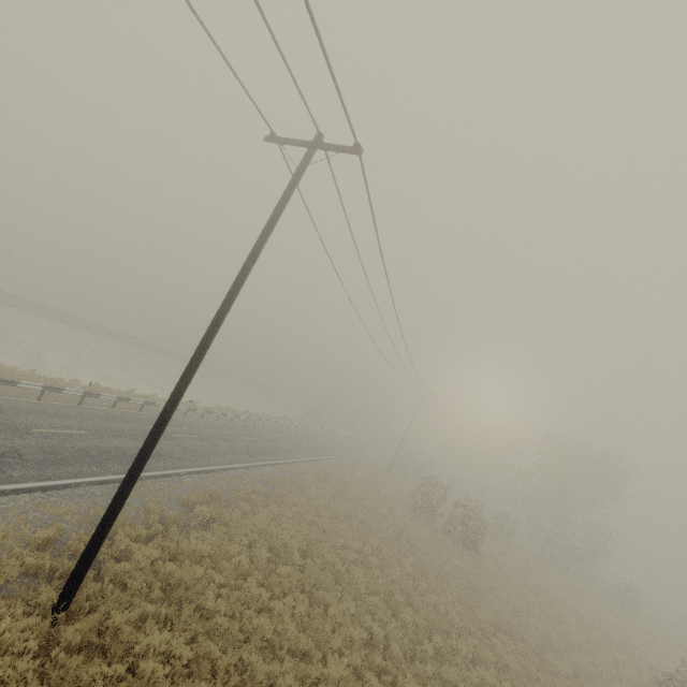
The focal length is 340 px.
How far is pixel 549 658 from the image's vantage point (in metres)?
14.9

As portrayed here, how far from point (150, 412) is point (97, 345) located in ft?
89.6

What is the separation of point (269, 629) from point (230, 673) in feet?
6.44

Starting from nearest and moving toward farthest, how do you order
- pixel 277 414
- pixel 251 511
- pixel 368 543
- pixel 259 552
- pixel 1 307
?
pixel 259 552
pixel 251 511
pixel 368 543
pixel 1 307
pixel 277 414

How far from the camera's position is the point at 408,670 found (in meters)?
10.2

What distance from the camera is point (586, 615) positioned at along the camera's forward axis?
931 inches

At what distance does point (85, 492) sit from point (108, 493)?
2.56 feet

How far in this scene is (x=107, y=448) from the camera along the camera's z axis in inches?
587

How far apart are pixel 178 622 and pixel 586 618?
27.3m

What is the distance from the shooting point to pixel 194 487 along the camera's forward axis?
15.7m

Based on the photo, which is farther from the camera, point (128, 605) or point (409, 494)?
point (409, 494)

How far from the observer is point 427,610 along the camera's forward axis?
1415cm

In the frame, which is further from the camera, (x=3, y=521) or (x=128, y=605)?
(x=3, y=521)

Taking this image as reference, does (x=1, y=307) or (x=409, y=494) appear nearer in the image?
(x=409, y=494)

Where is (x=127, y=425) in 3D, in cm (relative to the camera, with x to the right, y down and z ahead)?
(-1164, 442, 1848)

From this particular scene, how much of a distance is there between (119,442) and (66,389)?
4.67m

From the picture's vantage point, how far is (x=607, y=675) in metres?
16.2

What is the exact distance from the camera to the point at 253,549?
42.9 ft

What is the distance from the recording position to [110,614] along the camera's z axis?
765 cm

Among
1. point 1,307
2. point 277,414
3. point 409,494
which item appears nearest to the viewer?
point 409,494
